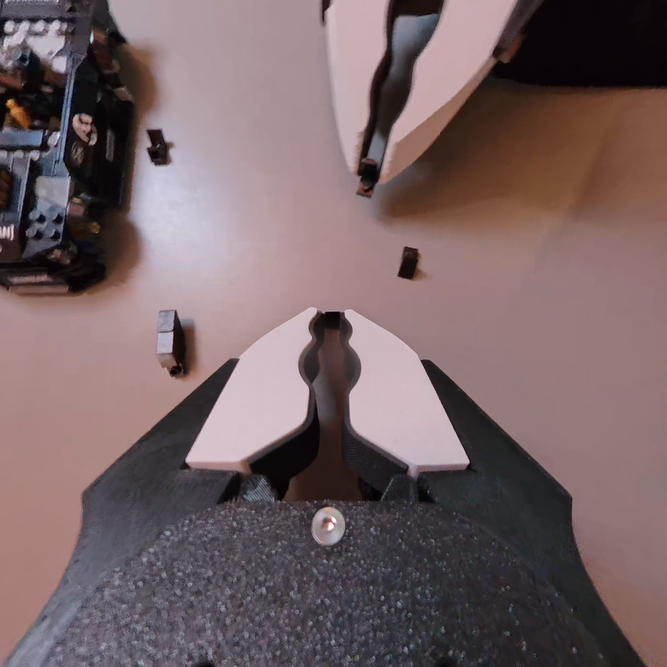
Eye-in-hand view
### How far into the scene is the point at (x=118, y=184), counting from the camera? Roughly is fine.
Roughly 16 cm.

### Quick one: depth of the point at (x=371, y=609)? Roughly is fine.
Roughly 4 cm.

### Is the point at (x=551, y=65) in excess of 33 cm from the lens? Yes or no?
No.

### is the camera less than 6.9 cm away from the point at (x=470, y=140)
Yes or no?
No.

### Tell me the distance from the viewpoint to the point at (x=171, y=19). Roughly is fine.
Roughly 17 cm.

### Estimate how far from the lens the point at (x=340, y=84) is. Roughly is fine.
Roughly 12 cm.

